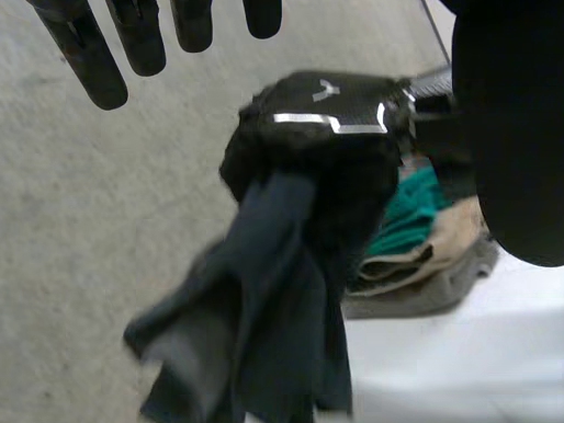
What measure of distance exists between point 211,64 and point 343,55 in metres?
0.689

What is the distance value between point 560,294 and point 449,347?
146 mm

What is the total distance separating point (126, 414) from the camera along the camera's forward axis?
63.3cm

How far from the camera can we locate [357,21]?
5.509 ft

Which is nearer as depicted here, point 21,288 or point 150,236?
point 21,288

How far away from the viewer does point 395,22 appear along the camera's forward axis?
203.3cm

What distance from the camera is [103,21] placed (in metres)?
0.780

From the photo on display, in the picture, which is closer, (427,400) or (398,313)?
(427,400)

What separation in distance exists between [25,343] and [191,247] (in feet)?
1.030

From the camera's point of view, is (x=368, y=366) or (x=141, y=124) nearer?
(x=368, y=366)

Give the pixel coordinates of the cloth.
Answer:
[256, 322]

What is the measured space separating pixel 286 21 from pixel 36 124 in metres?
0.863

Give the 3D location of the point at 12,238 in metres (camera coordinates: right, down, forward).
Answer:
(-0.367, 0.037, 0.579)

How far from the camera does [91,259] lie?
653 millimetres

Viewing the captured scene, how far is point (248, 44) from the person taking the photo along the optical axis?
110.0 centimetres

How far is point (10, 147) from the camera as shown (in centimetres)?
60.6

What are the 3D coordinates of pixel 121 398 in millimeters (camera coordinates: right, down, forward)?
(-237, 276, 632)

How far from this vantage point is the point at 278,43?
121.0 cm
